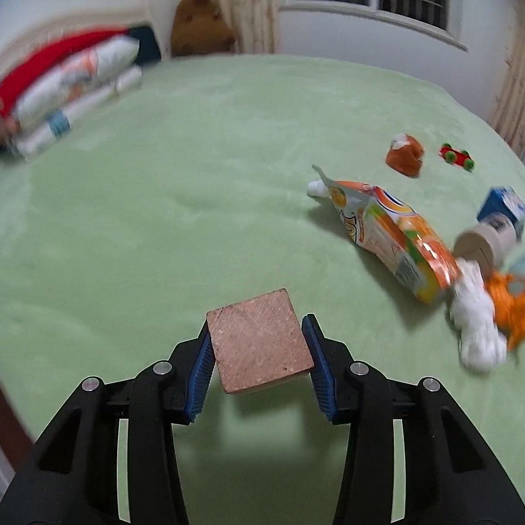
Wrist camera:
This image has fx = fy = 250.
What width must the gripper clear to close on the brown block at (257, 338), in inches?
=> 1.4 in, roughly.
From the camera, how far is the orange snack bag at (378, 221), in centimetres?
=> Roughly 17.0 cm from the viewpoint.
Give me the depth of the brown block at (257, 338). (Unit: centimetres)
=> About 9.6 cm.
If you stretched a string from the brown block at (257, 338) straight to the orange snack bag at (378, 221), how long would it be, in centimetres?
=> My estimate is 13.1 cm.
